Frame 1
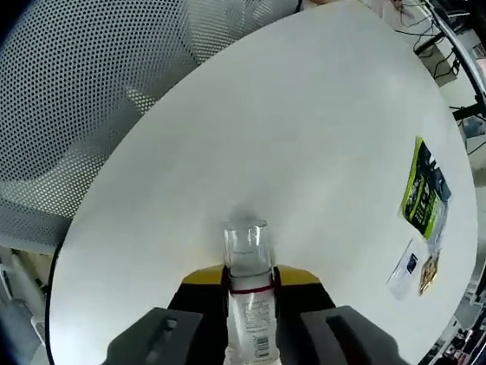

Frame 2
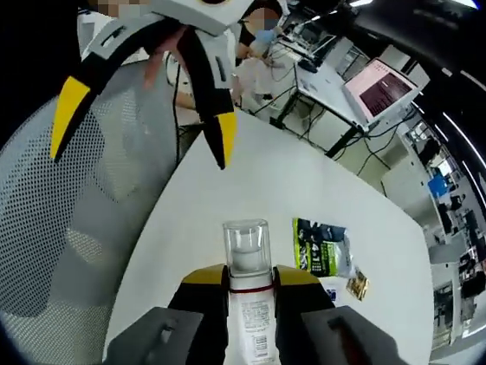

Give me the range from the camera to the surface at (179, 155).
31.2 centimeters
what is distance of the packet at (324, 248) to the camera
31.0 centimeters
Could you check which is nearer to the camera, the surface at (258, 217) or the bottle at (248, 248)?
the bottle at (248, 248)
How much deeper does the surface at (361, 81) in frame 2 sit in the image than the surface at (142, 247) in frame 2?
32.5 centimeters
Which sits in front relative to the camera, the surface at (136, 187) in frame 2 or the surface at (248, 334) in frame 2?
the surface at (248, 334) in frame 2
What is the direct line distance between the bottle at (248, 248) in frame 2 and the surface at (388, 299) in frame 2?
49.2 centimeters
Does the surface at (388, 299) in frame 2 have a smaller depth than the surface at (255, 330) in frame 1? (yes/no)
no
